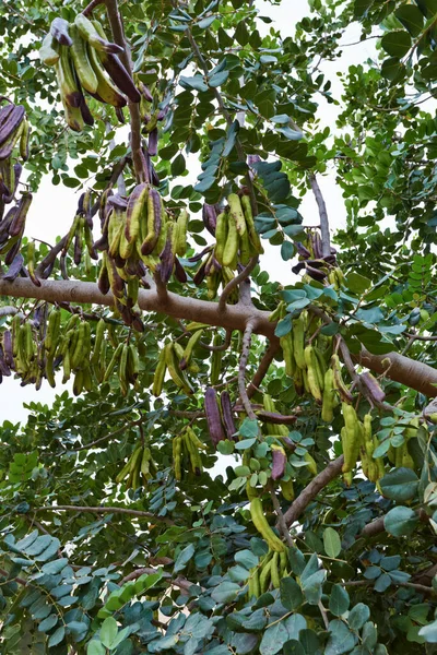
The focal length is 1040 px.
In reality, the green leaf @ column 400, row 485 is 6 cm wide.
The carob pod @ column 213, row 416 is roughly 3 cm across.
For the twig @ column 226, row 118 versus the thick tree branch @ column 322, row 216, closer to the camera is the twig.
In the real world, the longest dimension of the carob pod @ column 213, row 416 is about 14 cm.
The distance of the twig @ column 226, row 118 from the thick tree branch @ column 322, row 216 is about 67 cm.
